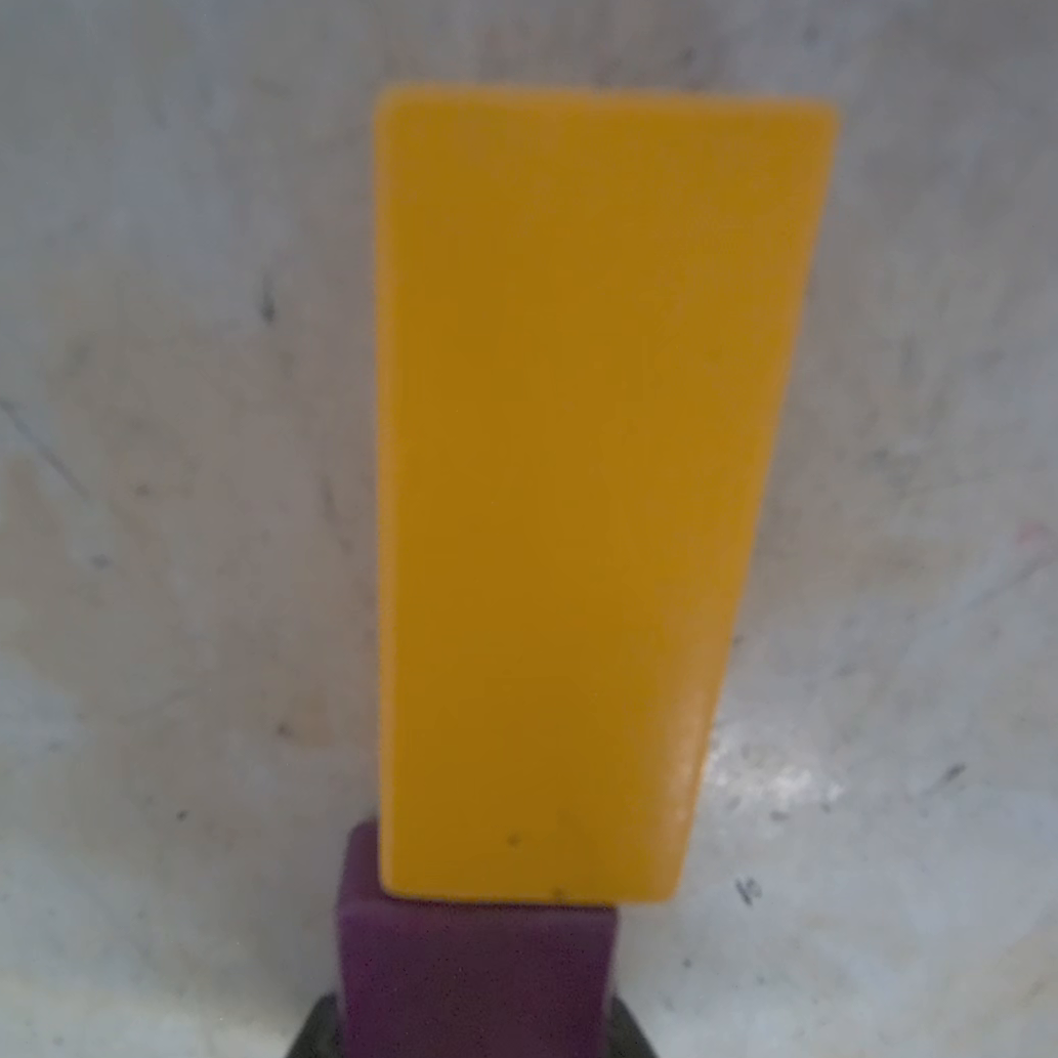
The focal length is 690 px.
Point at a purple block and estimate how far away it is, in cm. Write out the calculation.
Location: (475, 988)
Endpoints: (344, 1010), (602, 1040)
Span in the image = √((602 - 344)² + (1040 - 1010)²) = 260 px
Actual span ≈ 2.7 cm
Distance = focal length × actual span / span in the image = 690 × 2.7 / 260 = 7.2 cm
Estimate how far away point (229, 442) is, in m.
0.061
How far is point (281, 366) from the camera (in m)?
0.059
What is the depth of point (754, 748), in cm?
7.2
